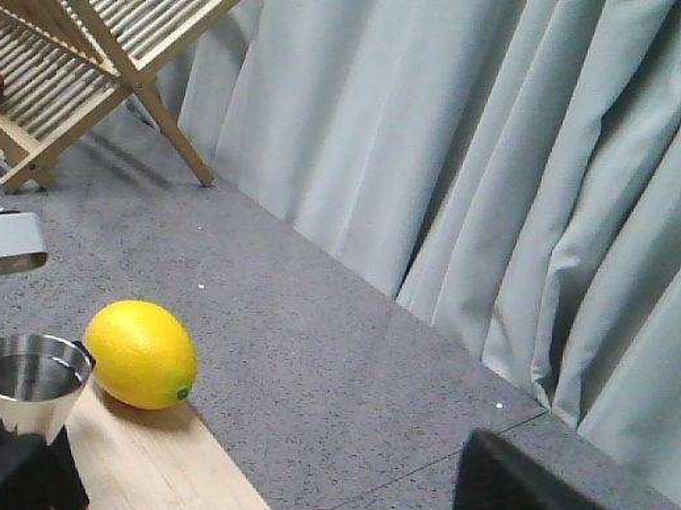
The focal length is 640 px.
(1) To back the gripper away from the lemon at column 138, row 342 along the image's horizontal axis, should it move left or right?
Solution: Right
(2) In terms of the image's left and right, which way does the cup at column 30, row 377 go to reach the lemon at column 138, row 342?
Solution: Right
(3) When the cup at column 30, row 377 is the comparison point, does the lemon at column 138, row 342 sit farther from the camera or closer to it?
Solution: Farther
